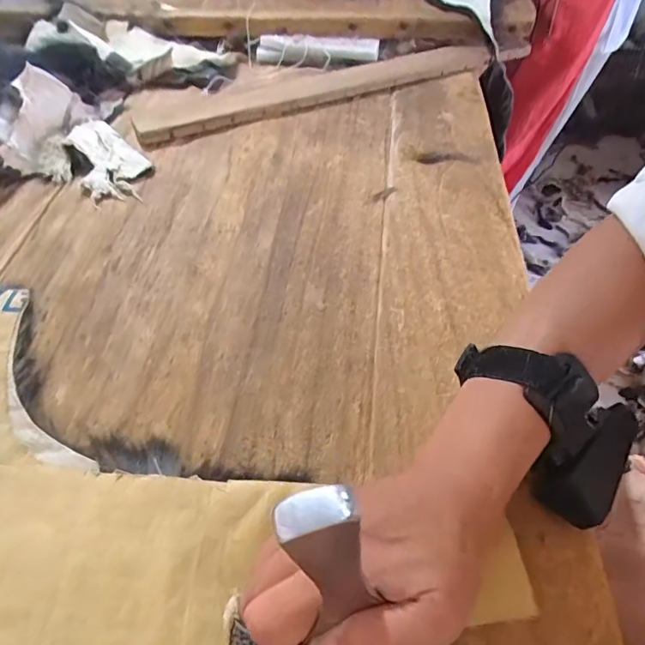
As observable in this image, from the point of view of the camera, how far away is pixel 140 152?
495mm

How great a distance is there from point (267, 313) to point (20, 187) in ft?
0.967

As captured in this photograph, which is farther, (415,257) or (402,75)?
(402,75)

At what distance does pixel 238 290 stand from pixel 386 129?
0.268 m

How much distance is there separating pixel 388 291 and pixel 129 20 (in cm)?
52.1

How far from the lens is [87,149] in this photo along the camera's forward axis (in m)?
0.479

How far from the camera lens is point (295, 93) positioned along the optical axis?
55.3 centimetres

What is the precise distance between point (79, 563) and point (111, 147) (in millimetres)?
397

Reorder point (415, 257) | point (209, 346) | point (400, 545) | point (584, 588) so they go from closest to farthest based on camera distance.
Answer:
point (400, 545), point (584, 588), point (209, 346), point (415, 257)

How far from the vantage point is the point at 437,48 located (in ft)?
2.036

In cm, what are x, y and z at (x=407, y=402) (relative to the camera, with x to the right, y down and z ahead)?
(5.6, 5.2, 32.0)

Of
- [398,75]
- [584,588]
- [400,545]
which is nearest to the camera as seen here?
[400,545]

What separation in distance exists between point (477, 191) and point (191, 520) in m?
0.366

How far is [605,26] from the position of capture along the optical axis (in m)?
0.833

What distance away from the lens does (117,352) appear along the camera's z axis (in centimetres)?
34.7

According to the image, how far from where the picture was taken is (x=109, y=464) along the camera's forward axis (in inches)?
10.91

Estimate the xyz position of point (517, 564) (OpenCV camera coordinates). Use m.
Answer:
(0.101, 0.125, 0.254)

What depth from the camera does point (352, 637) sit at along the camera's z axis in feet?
0.607

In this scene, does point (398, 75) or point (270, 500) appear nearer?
point (270, 500)

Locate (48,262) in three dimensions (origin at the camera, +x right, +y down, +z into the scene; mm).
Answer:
(-227, -50, 407)

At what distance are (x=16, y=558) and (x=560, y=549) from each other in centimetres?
28.3

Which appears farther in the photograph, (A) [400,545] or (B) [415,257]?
(B) [415,257]

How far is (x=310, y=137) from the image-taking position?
51.4 centimetres
